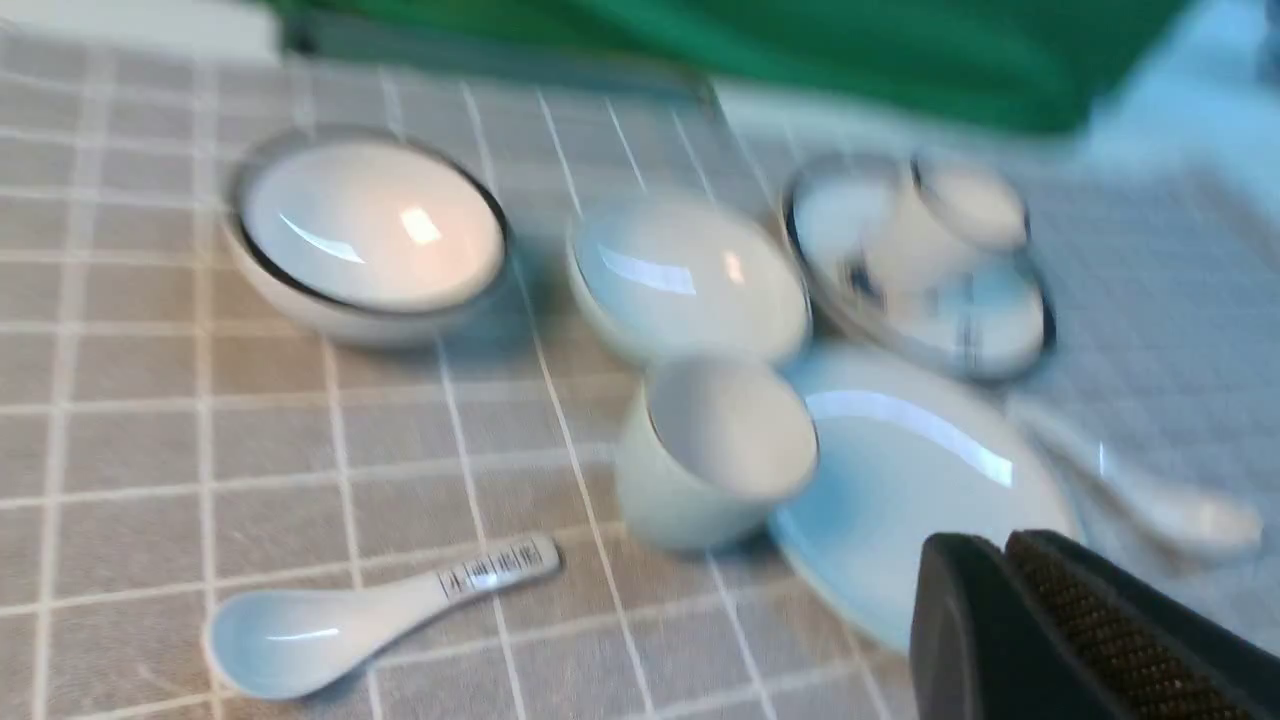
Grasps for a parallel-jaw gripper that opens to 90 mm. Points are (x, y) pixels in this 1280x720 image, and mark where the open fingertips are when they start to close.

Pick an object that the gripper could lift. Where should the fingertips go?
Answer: [[609, 414], [785, 538]]

